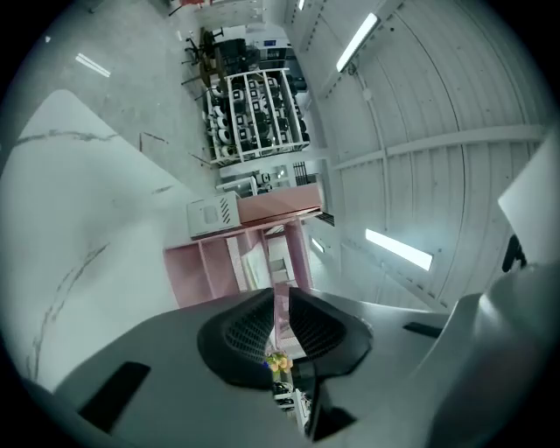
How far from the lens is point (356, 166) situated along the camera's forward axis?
244.0 centimetres

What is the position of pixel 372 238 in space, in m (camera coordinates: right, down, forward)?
(1.499, 0.253, 1.903)

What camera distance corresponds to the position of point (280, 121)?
7.929ft

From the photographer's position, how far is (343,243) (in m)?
3.383

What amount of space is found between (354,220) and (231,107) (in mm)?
3788

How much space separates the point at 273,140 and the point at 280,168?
15.348 ft

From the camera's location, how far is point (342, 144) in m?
2.649

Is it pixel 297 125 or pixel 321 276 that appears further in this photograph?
pixel 321 276

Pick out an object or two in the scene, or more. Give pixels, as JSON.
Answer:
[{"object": "organizer", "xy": [206, 268]}]

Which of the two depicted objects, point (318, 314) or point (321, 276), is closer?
point (318, 314)

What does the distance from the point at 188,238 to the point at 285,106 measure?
11.407 ft

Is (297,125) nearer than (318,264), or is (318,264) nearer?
(297,125)

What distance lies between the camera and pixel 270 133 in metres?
2.511

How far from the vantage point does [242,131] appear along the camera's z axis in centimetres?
235.5

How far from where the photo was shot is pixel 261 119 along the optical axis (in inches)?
91.19

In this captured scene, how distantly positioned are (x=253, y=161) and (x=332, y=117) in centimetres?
222.7

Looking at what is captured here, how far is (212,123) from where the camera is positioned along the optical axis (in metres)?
2.093

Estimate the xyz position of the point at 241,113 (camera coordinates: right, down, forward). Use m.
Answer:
(-0.838, -2.330, 2.262)
